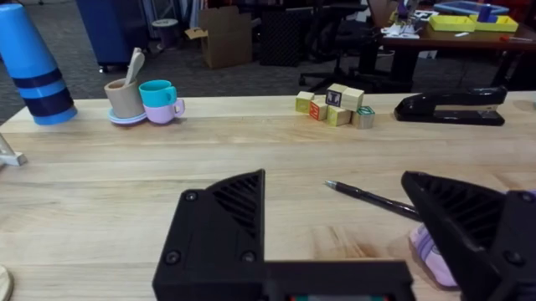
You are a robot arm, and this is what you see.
### Planning a pinch grasp on the black stapler located at x=462, y=108: how wide is it?
about 55 mm

### depth of the black stapler located at x=462, y=108
about 549 mm

### Tell me the distance from the camera to the pen located at x=397, y=207.
about 385 mm

